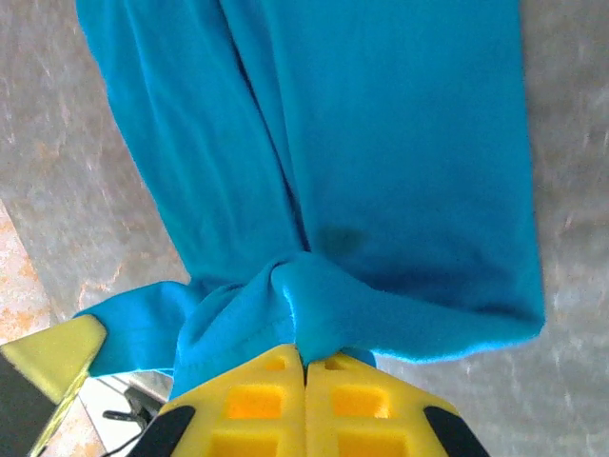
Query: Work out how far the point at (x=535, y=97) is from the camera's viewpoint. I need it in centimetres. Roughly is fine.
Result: 12cm
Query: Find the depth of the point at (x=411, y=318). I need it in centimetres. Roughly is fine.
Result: 12cm
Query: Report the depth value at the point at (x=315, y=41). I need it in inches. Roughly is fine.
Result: 6in
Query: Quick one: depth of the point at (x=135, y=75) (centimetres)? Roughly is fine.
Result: 21cm
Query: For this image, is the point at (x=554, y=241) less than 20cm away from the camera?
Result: Yes
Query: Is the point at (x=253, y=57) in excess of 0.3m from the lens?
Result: No
